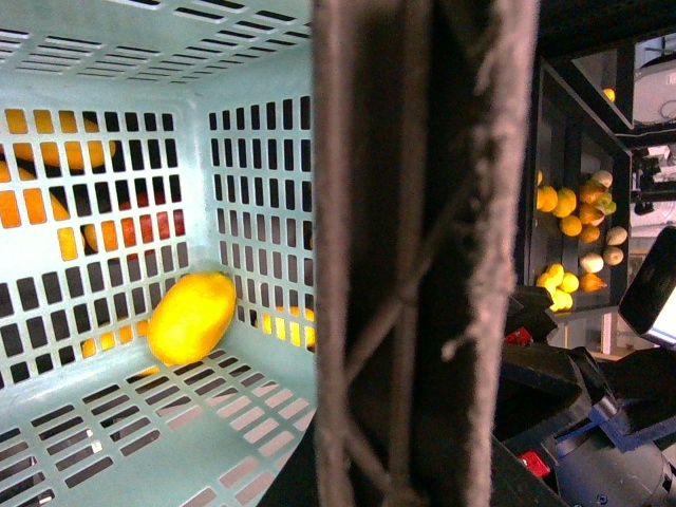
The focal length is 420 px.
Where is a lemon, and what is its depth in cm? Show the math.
Pixel: (191, 318)
Edge pixels: (163, 361), (222, 273)
Apparent size = √((222 - 163)² + (361 - 273)²) = 106 px
Actual size ≈ 8.1 cm
Distance from the camera = focal length · actual size / apparent size = 420 · 8.1 / 106 = 32.1 cm
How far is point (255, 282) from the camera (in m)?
0.332
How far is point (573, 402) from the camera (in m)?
0.139
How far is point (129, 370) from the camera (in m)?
0.321
